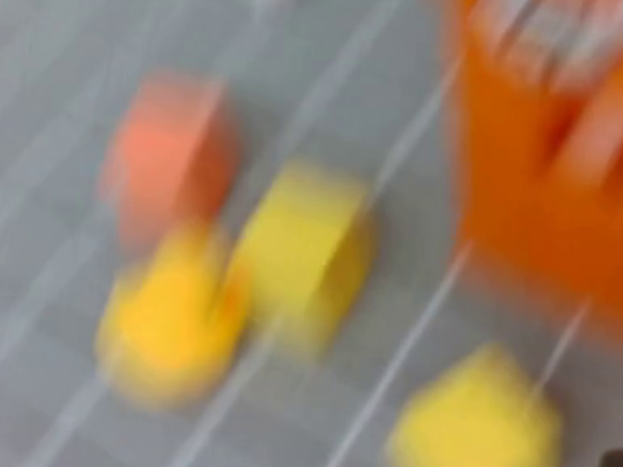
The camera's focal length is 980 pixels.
Is the spot at x=243, y=336 at less than 6.4 inches from the camera?
A. Yes
B. No

B

Which one is less deep in the scene, the spot at x=232, y=37 or the spot at x=351, y=451?
A. the spot at x=351, y=451
B. the spot at x=232, y=37

A

What is the direct line distance between the spot at x=243, y=336 and the spot at x=49, y=267?
A. 1.8 inches
B. 3.9 inches

B

How much farther from the camera is the spot at x=49, y=267 than the spot at x=460, y=29?
A. 3.7 inches
B. 2.5 inches
C. 5.3 inches

C

